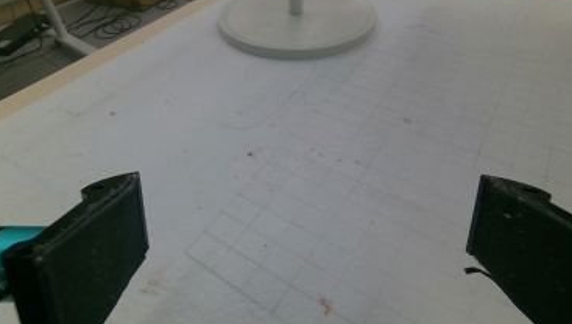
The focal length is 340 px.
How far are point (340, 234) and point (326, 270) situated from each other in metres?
0.029

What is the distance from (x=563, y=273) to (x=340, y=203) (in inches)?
7.09

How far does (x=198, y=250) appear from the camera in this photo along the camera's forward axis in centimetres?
22.2

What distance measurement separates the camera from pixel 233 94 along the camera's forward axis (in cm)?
35.2

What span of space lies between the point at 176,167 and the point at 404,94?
0.235 m

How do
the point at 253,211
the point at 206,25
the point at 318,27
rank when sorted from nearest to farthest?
the point at 253,211 < the point at 318,27 < the point at 206,25

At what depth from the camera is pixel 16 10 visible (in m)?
1.772

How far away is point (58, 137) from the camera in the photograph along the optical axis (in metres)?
0.304

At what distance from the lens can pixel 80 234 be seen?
61mm

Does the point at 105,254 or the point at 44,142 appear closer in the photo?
the point at 105,254

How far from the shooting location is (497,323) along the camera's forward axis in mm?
191

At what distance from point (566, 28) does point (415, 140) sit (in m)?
0.330

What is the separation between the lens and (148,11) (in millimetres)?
1855

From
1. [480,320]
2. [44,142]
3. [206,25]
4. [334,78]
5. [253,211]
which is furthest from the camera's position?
[206,25]

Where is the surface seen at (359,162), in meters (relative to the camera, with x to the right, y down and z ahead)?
(0.060, 0.001, 0.281)

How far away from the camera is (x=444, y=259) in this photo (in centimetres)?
21.9

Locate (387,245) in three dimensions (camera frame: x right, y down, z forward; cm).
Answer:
(6.7, 5.5, 22.6)

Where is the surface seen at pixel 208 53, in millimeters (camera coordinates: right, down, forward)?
(-96, -133, 412)

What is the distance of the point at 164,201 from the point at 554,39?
1.626 feet

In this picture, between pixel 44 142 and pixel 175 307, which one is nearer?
pixel 175 307

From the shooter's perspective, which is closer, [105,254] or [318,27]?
[105,254]

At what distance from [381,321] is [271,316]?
62mm

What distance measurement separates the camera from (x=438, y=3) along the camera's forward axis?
513 mm
